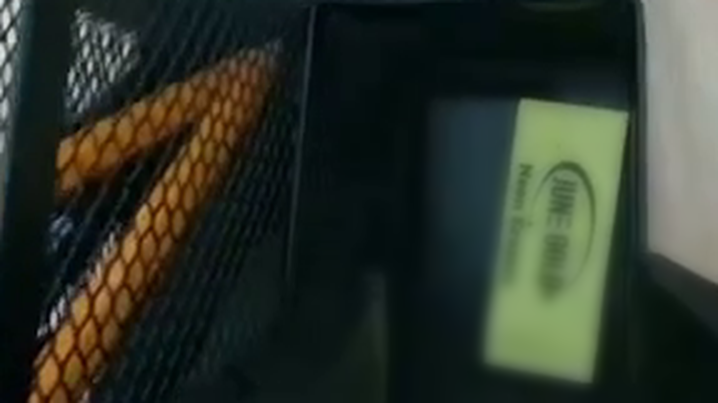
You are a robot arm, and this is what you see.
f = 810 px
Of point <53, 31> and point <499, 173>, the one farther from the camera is point <499, 173>.
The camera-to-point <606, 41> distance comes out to 15 cm.
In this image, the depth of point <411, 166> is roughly 16 cm.
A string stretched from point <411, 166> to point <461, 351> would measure 4 cm.
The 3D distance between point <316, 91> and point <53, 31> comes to 9 cm.
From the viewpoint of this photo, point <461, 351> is 16 cm away.
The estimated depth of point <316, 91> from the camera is 17 cm.
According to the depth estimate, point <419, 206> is 16 cm from the camera.
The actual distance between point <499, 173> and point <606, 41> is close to 3 cm.
